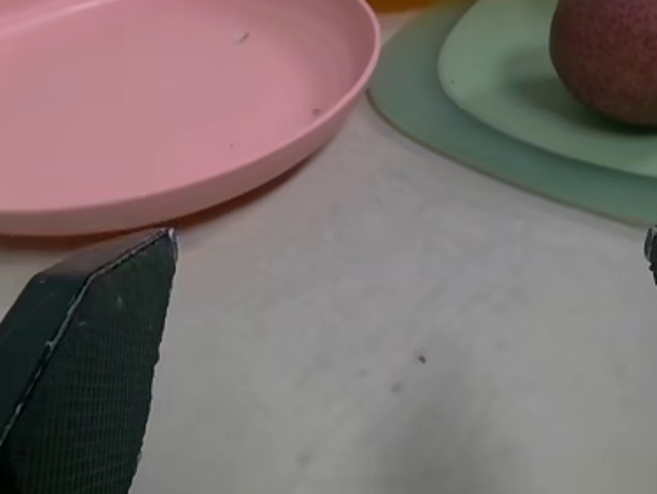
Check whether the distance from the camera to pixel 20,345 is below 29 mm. no
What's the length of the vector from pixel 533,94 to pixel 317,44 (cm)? Around 9.0 cm, point to point.
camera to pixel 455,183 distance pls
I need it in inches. It's 8.7 in away.
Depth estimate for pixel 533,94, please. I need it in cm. 24.9 cm.
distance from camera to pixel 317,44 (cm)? Roughly 28.0 cm.
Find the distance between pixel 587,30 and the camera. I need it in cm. The depth is 20.8 cm.
